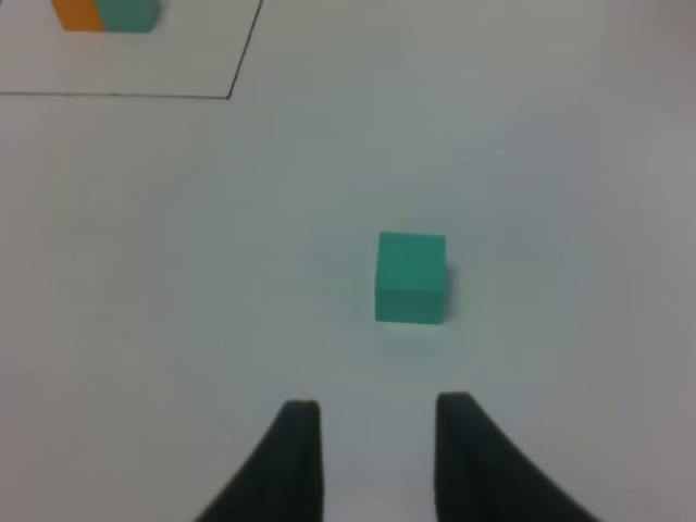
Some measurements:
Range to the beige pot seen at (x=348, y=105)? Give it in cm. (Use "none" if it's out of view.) none
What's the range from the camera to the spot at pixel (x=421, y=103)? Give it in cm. 52.4 cm
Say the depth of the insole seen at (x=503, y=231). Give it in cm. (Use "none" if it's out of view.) none
